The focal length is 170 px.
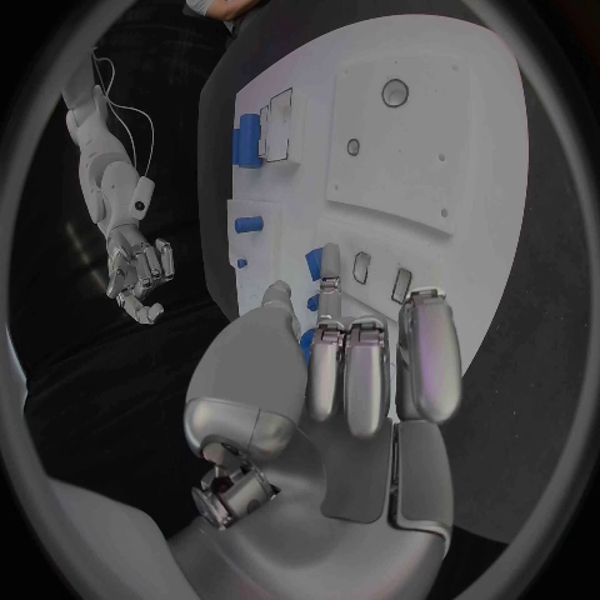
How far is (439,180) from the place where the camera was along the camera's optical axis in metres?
0.081

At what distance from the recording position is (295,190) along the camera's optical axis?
0.520 ft

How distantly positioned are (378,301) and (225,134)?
28.9 centimetres

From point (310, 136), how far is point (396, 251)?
0.374ft

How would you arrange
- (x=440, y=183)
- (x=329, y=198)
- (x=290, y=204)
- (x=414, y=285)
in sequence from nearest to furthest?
(x=440, y=183) → (x=414, y=285) → (x=329, y=198) → (x=290, y=204)

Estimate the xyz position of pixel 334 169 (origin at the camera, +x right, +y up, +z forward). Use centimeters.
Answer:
(2.7, 8.8, 12.5)

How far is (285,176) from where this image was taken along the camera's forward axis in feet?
0.527

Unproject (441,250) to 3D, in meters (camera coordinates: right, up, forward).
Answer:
(0.100, 0.029, 0.096)

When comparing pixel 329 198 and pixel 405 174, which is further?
pixel 329 198

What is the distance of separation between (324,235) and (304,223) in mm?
26

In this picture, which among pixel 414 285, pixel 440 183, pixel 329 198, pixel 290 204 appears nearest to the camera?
pixel 440 183

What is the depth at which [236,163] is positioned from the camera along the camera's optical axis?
174mm

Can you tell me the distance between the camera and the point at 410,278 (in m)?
0.111

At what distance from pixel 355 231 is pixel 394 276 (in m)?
0.042

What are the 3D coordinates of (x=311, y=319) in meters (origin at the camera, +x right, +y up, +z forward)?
(0.011, -0.015, 0.185)

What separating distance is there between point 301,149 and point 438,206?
125mm

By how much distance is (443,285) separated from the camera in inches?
3.84

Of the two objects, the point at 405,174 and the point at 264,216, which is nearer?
the point at 405,174

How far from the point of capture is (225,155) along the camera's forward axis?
0.216 m

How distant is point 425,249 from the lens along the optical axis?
0.336ft

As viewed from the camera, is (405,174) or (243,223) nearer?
(405,174)

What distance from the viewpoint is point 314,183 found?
145 millimetres

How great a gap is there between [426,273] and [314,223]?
0.103 metres
